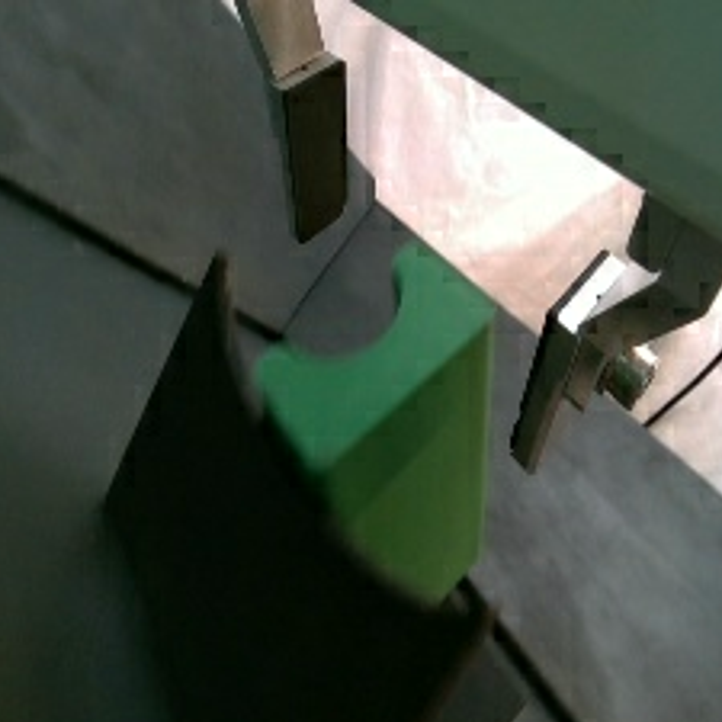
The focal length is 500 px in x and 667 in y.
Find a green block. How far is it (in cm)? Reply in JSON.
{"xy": [393, 431], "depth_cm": 12.7}
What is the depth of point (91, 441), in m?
0.189
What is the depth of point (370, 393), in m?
0.127
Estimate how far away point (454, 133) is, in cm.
67.7
